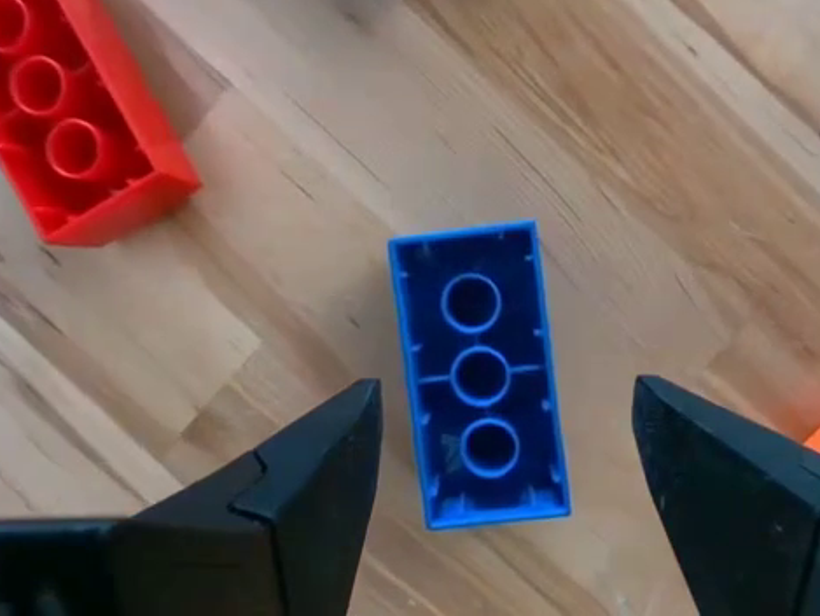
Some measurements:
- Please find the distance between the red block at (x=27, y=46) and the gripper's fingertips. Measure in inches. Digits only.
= 5.2
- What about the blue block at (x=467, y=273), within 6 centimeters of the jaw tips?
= Yes
